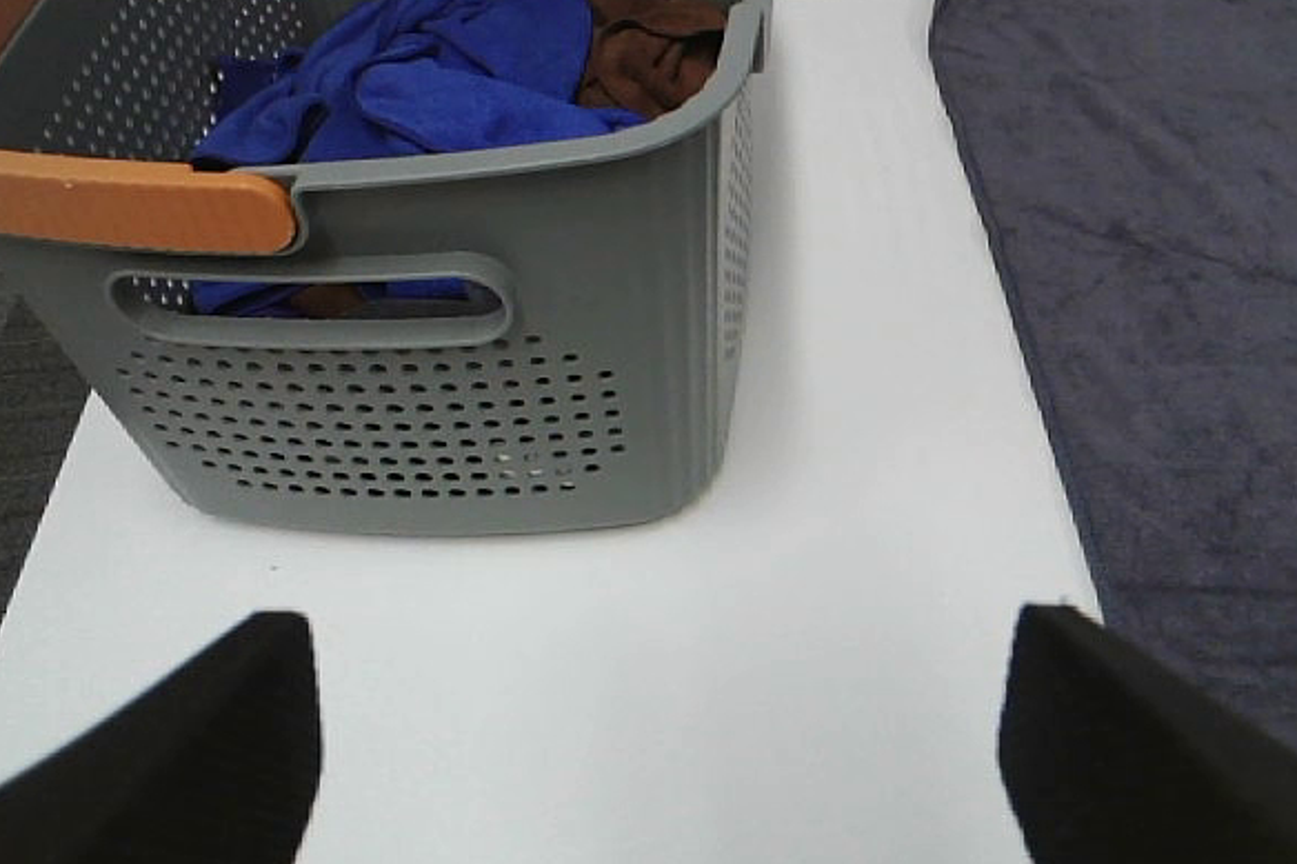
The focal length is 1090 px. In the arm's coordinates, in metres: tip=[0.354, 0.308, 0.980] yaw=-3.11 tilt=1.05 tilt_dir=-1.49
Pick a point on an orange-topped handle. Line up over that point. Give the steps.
Orange-topped handle: at (121, 196)
Where the gripper would land: below the picture
Offset right in the picture ≈ -0.147 m
Offset up in the picture ≈ 0.172 m
Picture right, in the arm's axes = (cos(yaw), sin(yaw)) = (cos(-3.11), sin(-3.11)) = (-1.000, -0.032)
Picture up, in the arm's axes = (-sin(yaw), cos(yaw)) = (0.032, -1.000)
Move = offset right * picture right + offset up * picture up = -0.147 * (-1.000, -0.032) + 0.172 * (0.032, -1.000) = (0.153, -0.167) m
Target = tip + move = (0.354, 0.308) + (0.153, -0.167) = (0.507, 0.141) m
Distance to move = sqrt(0.153^2 + (-0.167)^2) = 0.226 m
Lined up already (within 0.02 m)? 0.226 >= 0.02, so no
